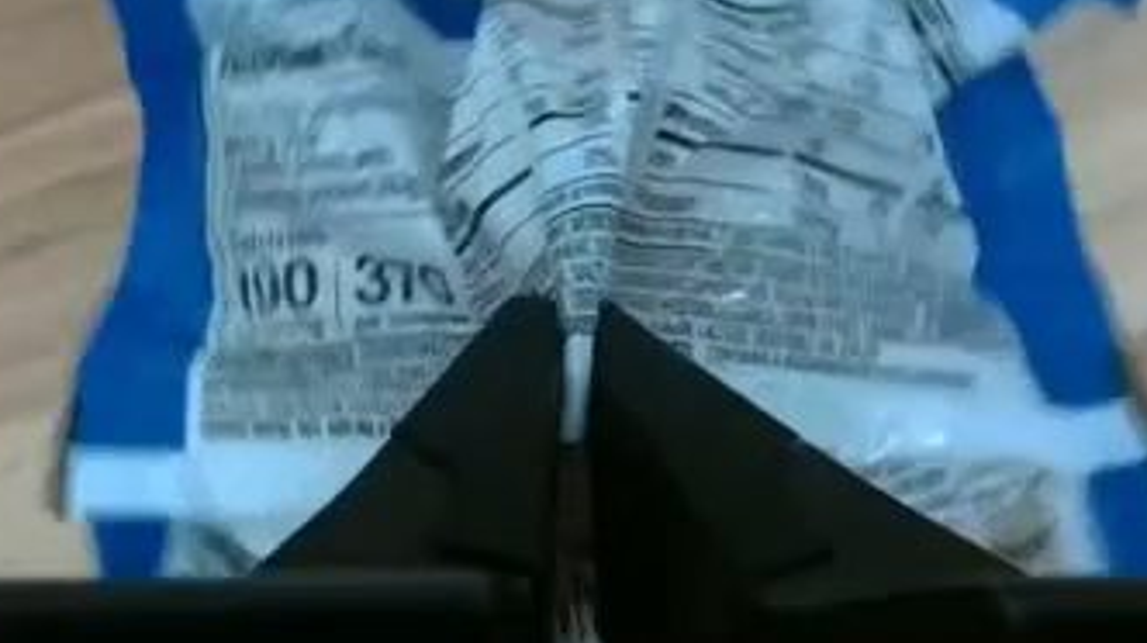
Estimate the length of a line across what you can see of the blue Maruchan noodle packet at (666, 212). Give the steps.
True size ≈ 12.0 cm
Edges: (135, 214), (1071, 211)
Size in the image = √((1071 − 135)² + (214 − 211)²) = 936 px
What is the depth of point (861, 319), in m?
0.125
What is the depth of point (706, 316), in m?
0.120
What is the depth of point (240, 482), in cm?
11.9
